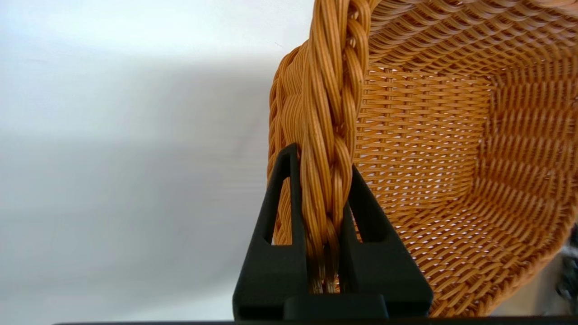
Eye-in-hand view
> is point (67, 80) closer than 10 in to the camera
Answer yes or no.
yes
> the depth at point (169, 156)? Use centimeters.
23.3 cm, roughly.
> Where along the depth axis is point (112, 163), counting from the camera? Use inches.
Somewhere near 8.3 in.
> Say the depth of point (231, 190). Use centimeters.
It's 26.9 cm away.
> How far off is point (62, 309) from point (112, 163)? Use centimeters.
Estimated: 11.1 cm.
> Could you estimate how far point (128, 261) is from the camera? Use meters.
0.228 m, roughly.
